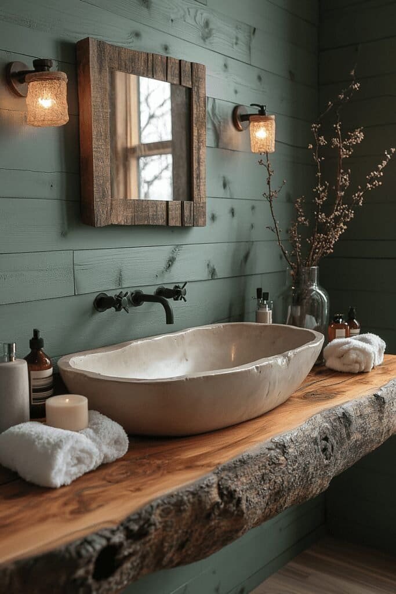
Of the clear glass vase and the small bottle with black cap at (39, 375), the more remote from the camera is the clear glass vase.
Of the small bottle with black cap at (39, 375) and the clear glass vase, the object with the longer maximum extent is the clear glass vase.
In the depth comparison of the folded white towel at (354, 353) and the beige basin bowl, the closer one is the beige basin bowl.
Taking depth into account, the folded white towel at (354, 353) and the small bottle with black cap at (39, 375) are 3 feet apart.
